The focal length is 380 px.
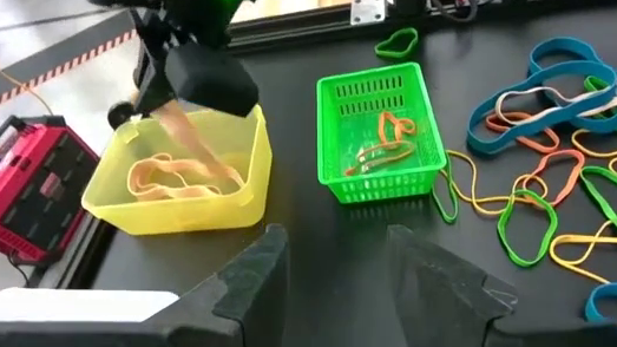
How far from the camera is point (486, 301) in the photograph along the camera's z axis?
64 mm

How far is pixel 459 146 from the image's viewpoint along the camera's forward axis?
406mm

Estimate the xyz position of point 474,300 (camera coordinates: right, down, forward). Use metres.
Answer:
(0.028, 0.021, 0.064)

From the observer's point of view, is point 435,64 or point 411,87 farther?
point 435,64

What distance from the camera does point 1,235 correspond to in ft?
4.309

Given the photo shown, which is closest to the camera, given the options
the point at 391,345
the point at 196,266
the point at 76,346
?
the point at 76,346

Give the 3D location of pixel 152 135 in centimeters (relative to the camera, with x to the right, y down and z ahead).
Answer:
(-19.2, -4.7, 46.6)

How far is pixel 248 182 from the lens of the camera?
0.353 metres

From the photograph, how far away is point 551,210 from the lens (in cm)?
33.4

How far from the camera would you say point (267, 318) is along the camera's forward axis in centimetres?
7.4

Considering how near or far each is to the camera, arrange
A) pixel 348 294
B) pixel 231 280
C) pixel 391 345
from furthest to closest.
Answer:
pixel 348 294
pixel 391 345
pixel 231 280

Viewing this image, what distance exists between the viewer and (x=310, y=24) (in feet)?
2.006

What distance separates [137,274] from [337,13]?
475 millimetres

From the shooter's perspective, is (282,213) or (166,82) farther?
(282,213)

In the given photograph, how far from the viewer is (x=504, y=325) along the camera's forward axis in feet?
0.186

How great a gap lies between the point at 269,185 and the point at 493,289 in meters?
0.371

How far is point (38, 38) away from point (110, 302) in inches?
140.35

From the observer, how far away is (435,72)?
0.486 m

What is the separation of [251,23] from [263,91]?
7.01 inches

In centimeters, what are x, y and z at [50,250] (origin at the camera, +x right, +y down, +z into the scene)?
(-101.3, 30.3, 147.1)

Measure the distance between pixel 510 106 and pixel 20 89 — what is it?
3.074 metres

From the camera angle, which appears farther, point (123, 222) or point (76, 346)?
point (123, 222)

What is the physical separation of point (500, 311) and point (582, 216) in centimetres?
34.0
